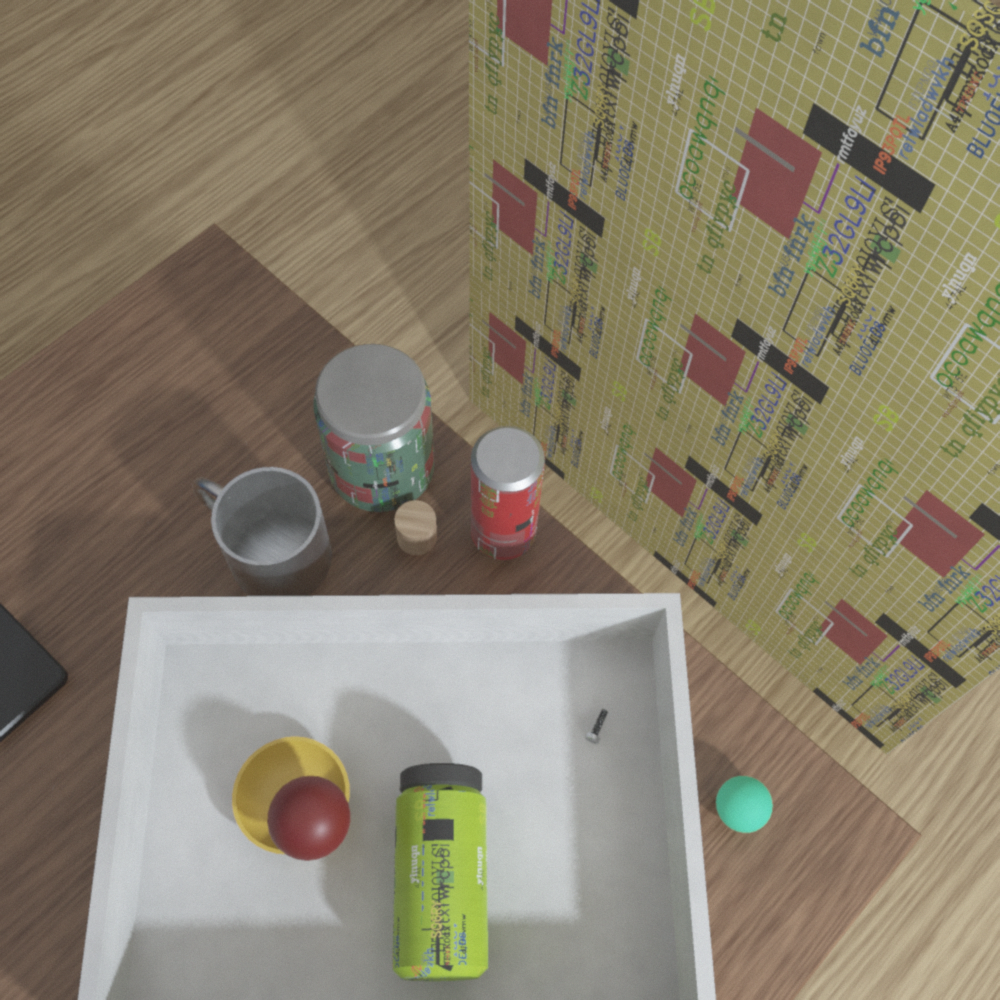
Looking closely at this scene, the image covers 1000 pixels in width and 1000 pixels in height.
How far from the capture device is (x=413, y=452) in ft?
2.963

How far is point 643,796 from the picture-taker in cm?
87.6

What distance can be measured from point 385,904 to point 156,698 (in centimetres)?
22.9

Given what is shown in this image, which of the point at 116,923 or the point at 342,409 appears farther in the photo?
the point at 342,409

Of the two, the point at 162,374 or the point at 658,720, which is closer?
the point at 658,720

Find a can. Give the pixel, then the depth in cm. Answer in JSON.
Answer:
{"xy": [505, 491], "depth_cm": 84.1}

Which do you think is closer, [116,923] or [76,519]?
[116,923]

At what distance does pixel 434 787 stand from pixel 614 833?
0.475ft

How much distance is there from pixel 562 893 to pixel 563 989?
0.063m

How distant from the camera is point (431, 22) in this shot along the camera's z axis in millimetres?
2256

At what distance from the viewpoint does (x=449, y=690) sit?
907 millimetres

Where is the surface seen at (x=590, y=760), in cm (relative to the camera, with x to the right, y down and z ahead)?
(6.8, 19.5, 88.6)

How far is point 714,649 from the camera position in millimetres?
1723

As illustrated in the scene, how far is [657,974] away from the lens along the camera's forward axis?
82.2cm

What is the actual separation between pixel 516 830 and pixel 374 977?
0.140 meters

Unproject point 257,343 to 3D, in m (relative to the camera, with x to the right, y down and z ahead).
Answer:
(-0.213, -0.138, 1.043)

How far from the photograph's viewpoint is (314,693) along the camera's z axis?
90.4cm

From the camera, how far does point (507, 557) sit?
3.114 ft
